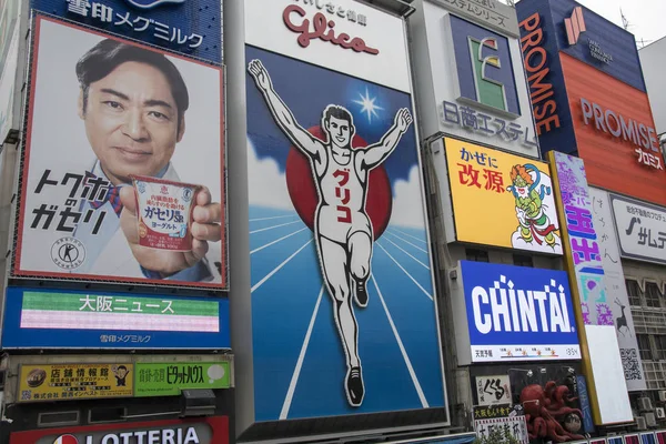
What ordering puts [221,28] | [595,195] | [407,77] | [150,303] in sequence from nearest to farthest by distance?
[150,303]
[221,28]
[407,77]
[595,195]

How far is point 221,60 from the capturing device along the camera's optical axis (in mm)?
21047

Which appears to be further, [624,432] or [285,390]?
[624,432]

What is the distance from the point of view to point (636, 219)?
32031 mm

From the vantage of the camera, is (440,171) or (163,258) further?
(440,171)

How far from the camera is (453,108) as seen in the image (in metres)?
26.8

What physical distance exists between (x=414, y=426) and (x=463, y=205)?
318 inches

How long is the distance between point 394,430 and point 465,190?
9151 millimetres

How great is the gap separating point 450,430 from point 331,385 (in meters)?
4.72

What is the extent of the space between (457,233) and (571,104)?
12.3 meters

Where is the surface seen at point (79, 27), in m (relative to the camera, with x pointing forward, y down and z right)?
(18.16, -5.06, -6.58)

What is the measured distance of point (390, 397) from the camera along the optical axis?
2062 cm

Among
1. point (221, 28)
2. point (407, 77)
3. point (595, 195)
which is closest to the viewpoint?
point (221, 28)

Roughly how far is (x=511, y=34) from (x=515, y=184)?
26.0ft

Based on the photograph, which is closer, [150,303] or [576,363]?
[150,303]

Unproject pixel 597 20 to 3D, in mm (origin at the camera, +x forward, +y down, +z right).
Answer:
(37000, -10657, 14004)

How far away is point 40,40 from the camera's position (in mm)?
17375

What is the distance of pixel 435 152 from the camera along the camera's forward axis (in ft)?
83.7

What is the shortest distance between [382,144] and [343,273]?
206 inches

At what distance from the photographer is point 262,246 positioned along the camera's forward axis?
1961 cm

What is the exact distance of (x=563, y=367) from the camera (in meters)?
25.4

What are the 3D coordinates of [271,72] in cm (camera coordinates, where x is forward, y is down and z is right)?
(2191, -468, -193)

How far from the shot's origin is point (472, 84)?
27953mm
